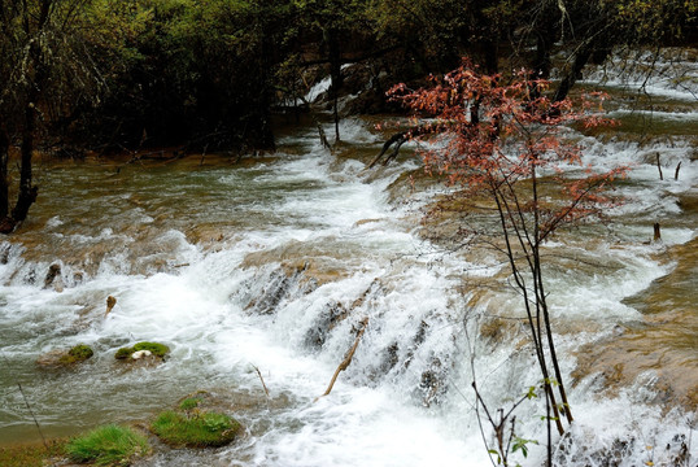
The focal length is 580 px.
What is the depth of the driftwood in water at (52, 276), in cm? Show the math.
Edges: (57, 263), (47, 287)
Physical size ≈ 44.3 cm
Size in the image = √((57 - 47)² + (287 - 263)²) = 26 px
Distance = focal length · physical size / size in the image = 580 · 44.3 / 26 = 988.2 cm
